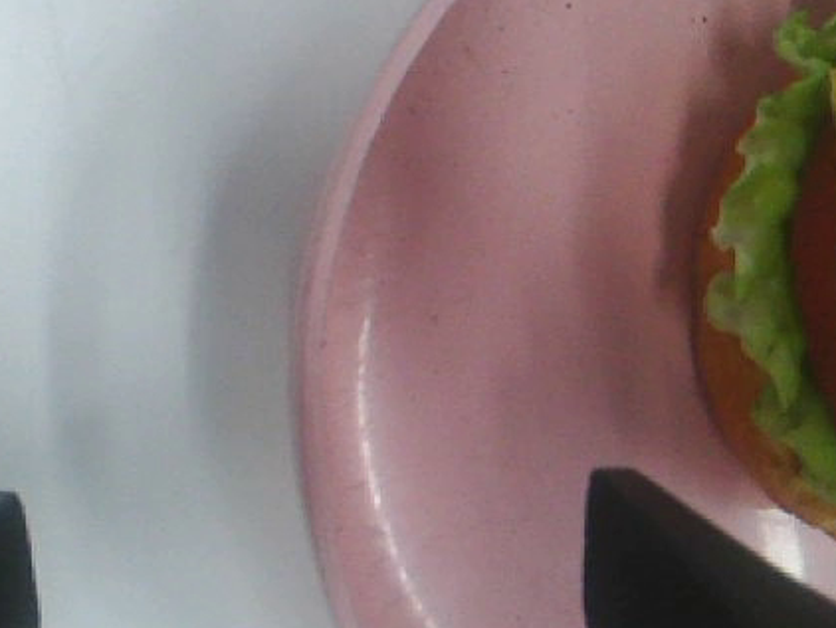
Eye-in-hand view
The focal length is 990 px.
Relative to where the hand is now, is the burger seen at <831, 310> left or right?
right
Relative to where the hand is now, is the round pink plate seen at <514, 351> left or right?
right
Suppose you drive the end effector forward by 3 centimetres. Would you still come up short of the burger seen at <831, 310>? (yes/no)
yes
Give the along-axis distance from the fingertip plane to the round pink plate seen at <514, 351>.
3.0 inches
